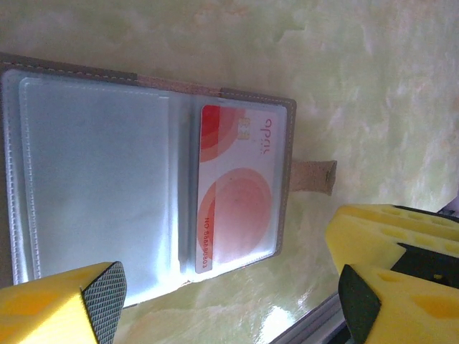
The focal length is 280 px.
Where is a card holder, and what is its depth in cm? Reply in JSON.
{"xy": [158, 175], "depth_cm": 12.4}
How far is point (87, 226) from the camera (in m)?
0.109
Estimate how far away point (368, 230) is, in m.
0.128
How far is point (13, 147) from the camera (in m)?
0.092
